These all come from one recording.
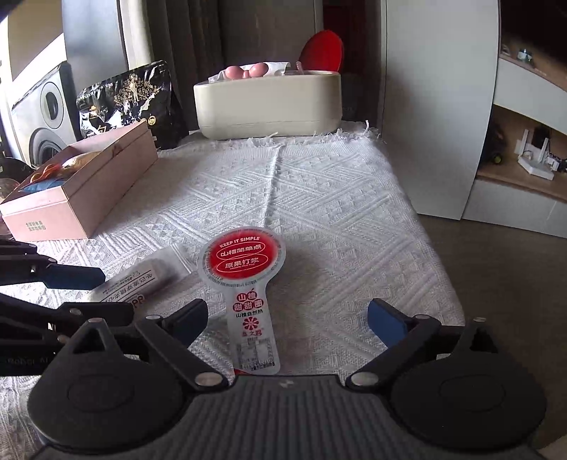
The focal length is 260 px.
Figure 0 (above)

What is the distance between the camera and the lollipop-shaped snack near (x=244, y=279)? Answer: about 16.0 cm
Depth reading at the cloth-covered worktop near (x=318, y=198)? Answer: about 25.2 cm
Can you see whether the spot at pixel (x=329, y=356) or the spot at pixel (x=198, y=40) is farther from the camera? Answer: the spot at pixel (x=198, y=40)
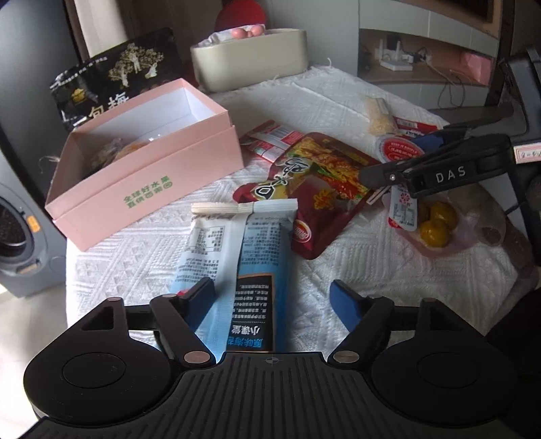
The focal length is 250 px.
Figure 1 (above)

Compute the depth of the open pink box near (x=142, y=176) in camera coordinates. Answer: about 20.2 cm
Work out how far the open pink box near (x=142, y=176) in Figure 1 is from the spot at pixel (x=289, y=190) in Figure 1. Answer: about 13.1 cm
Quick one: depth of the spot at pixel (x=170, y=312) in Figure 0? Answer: about 16.0 cm
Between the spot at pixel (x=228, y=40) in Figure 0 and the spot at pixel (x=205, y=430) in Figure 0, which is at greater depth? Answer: the spot at pixel (x=228, y=40) in Figure 0
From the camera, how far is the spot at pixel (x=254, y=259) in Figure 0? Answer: about 17.1 cm
